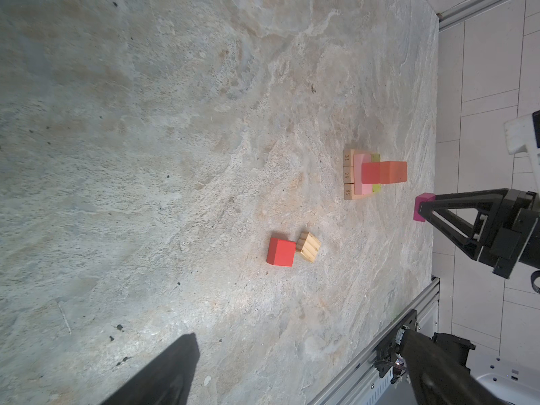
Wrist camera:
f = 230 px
Forward distance along the tool axis, fingertips to the tan cube at (307, 246)?
(1) 19.3 cm
(2) 41.7 cm
(1) 19.3 cm
To get my fingers lined up with the red cube at (280, 248), which way and how far do I move sideways?
(1) 2.3 cm to the left
(2) 2.3 cm to the right
(1) 2.3 cm to the left
Measure the sideways offset of the tan cube at (307, 246) from the jaws. [centimeters]
1.1 cm to the right
